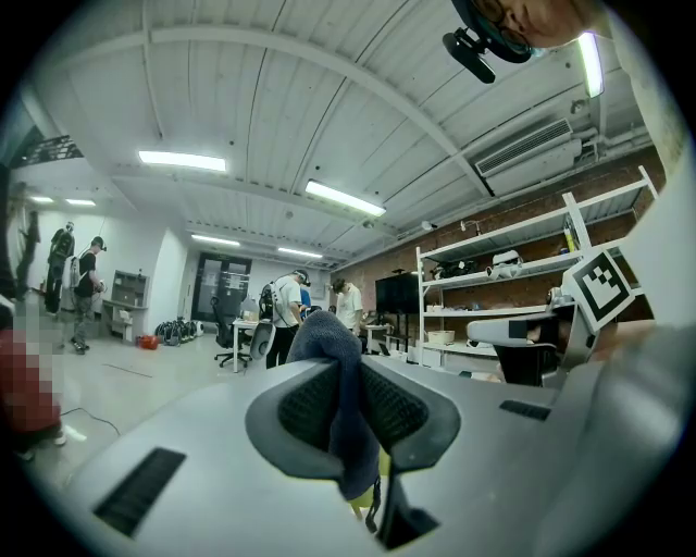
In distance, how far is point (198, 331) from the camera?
362.1cm

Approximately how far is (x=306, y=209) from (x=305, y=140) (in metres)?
1.286

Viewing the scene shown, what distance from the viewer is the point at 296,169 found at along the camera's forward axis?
2163mm

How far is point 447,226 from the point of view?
2.934 m

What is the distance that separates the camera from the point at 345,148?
1.823 metres

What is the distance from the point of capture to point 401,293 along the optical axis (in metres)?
3.123

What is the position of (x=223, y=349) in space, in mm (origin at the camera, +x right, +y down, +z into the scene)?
(-2742, 1639, 3005)

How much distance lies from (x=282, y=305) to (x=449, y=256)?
2578 millimetres

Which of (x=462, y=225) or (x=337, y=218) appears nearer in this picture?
(x=462, y=225)

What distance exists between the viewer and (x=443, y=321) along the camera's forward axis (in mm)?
2623

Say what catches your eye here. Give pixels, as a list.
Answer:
- dark blue cloth (330,339)

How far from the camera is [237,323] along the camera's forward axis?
2214 millimetres

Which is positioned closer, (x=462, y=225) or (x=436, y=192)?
(x=462, y=225)

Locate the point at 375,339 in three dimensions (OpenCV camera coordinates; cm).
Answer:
(73.0, 162.3, 401.7)

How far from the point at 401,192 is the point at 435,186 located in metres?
0.591

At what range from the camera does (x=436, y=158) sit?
1.824m

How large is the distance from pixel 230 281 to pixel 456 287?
6.166 metres

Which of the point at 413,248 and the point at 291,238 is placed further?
the point at 291,238
